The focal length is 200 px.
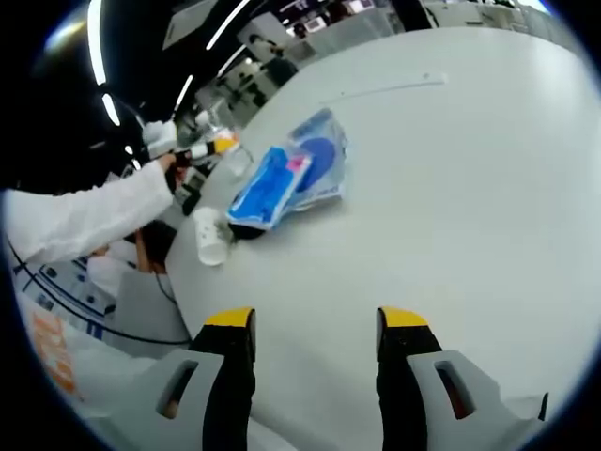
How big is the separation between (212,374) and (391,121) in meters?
0.316

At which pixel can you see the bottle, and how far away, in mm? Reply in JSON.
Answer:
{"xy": [236, 158], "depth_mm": 404}

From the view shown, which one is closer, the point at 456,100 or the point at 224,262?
the point at 456,100

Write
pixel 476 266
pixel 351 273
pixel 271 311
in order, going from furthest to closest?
pixel 271 311
pixel 351 273
pixel 476 266

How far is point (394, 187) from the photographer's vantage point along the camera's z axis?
191 mm

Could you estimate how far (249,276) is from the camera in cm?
25.4

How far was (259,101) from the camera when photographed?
3661 mm

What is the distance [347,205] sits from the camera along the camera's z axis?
21.7cm

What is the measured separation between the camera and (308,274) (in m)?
0.201

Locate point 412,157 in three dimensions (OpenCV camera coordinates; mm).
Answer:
(116, -71, 194)

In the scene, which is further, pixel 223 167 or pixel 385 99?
pixel 223 167

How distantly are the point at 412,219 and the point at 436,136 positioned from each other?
11.6cm

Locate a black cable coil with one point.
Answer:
(246, 231)

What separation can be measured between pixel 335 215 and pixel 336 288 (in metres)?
0.082

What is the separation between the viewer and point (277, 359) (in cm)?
16.6

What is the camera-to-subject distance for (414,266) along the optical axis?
0.143m

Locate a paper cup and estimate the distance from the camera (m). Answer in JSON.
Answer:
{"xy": [211, 236], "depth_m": 0.286}

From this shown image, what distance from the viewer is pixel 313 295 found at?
0.607 ft

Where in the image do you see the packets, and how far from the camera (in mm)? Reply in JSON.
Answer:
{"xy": [289, 180], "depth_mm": 261}

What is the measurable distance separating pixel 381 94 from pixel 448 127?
167 mm

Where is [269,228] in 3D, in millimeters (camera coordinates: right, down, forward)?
(-46, 9, 227)
